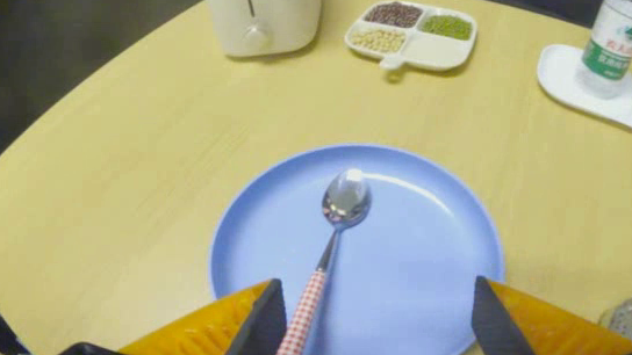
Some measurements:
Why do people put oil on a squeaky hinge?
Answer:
Oil reduces the friction between the moving parts, so the hinge turns smoothly and quietly.
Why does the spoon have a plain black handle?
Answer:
It doesn't; it's red-and-white patterned.
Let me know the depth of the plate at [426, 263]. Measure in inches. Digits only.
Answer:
10.5
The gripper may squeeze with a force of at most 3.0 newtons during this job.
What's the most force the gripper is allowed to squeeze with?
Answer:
The gripper may squeeze with at most 3.0 newtons.
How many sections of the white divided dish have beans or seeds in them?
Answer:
Three sections.
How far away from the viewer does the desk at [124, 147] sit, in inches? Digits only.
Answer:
15.6
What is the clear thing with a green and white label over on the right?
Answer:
It's a plastic bottle.
